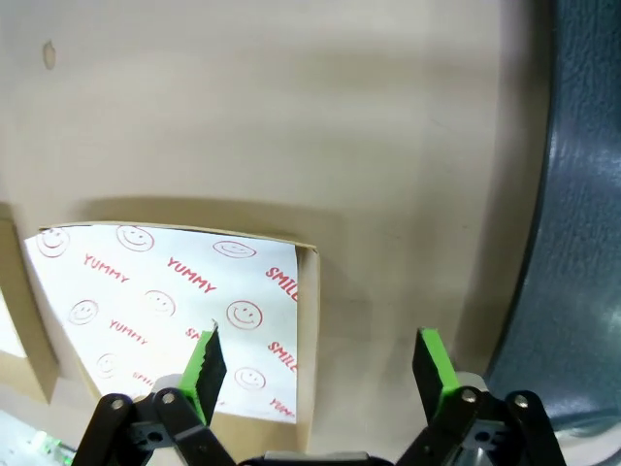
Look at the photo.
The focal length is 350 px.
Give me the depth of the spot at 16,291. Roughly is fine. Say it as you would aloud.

sixteen centimetres

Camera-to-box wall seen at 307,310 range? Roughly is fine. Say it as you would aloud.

sixteen centimetres

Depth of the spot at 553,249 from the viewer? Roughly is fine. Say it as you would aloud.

thirteen centimetres

